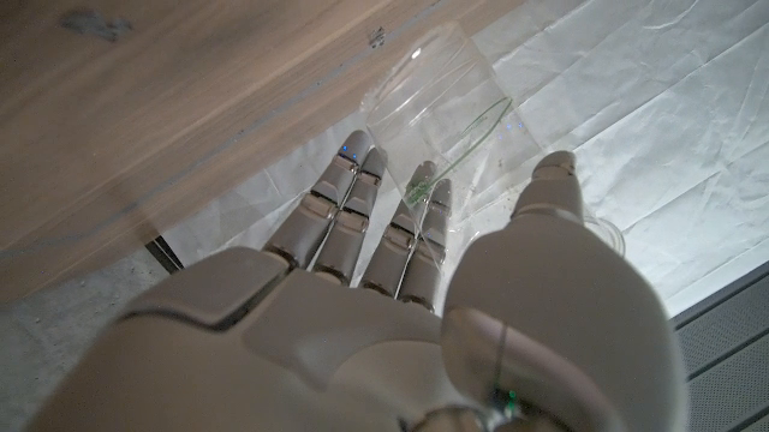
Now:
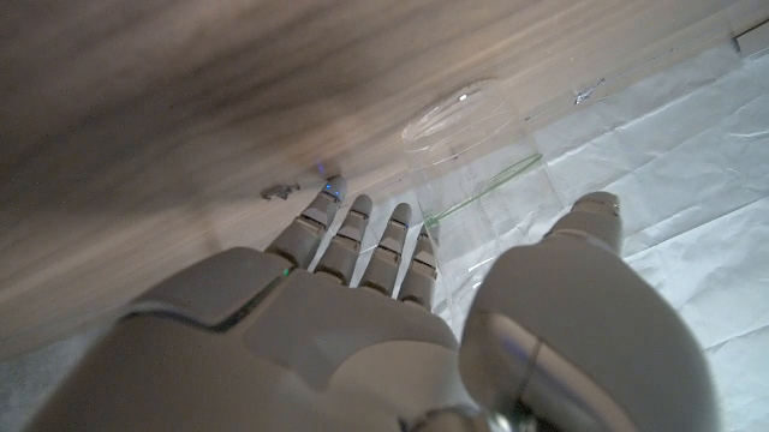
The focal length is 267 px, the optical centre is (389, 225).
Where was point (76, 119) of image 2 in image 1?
out of view
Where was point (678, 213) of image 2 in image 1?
[600, 111]
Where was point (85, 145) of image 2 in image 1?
out of view
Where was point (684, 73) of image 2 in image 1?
out of view
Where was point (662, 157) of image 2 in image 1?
[587, 56]
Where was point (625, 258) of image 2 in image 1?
hidden
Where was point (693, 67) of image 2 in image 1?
out of view
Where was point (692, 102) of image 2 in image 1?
out of view
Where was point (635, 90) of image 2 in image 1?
out of view
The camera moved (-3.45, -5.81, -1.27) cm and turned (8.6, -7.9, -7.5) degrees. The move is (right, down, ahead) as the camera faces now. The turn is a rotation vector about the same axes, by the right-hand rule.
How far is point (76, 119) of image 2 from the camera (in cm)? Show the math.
Match in image 1: out of view, so can't triangulate
Depth ≈ 5.1 cm
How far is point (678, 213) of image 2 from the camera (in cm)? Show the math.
Match in image 1: (600, 111)
Lens distortion: small, but non-square pixels can throw off triangulation
Depth ≈ 57.0 cm
